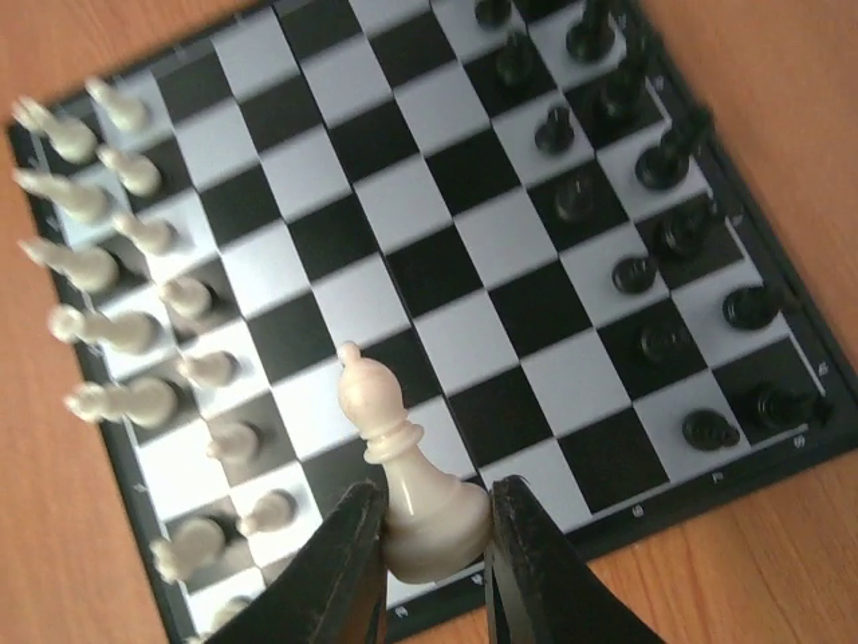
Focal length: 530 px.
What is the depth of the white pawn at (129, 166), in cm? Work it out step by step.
True size ≈ 1.4 cm
Edge pixels: (118, 178), (142, 155)
Size in pixels = √((142 - 118)² + (178 - 155)²) = 33 px
Distance = focal length · true size / size in pixels = 530 · 1.4 / 33 = 22.5 cm
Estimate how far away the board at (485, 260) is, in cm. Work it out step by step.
True size ≈ 26.9 cm
Edge pixels: (115, 382), (739, 178)
Size in pixels = √((739 - 115)² + (382 - 178)²) = 656 px
Distance = focal length · true size / size in pixels = 530 · 26.9 / 656 = 21.7 cm
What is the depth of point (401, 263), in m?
0.21
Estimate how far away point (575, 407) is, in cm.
20.0
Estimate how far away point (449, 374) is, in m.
0.21
